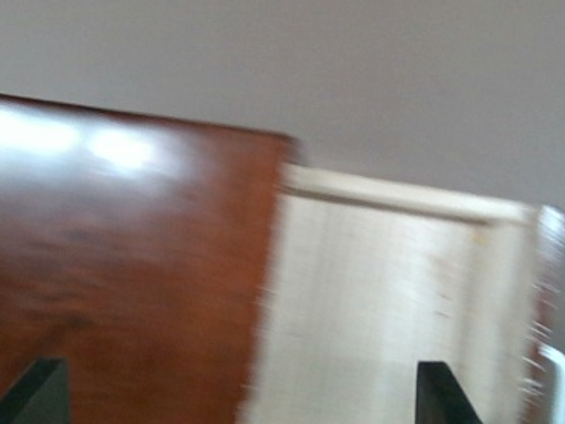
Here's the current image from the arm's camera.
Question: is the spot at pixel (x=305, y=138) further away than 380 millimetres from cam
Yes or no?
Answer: Yes.

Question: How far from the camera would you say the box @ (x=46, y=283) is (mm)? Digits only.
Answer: 321

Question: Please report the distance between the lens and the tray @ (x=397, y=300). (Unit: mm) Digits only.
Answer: 395

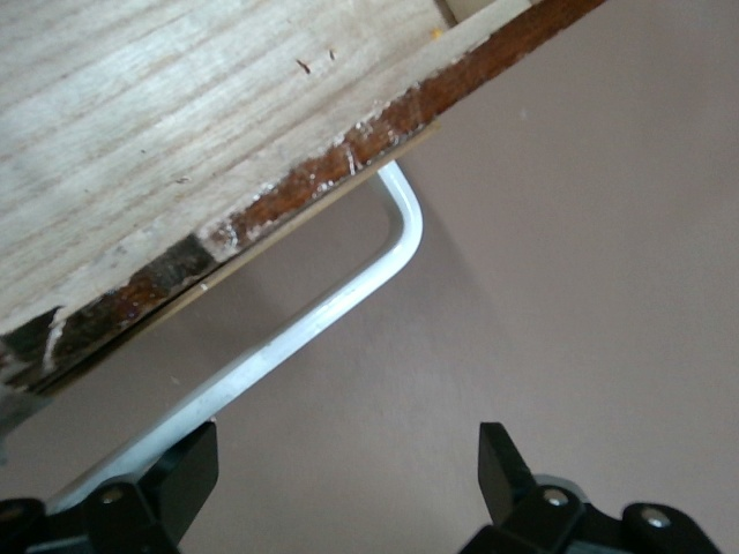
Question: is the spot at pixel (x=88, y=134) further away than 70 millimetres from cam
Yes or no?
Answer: Yes.

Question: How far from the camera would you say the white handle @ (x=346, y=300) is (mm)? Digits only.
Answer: 149

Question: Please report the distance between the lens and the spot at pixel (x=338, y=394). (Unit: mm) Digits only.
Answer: 292

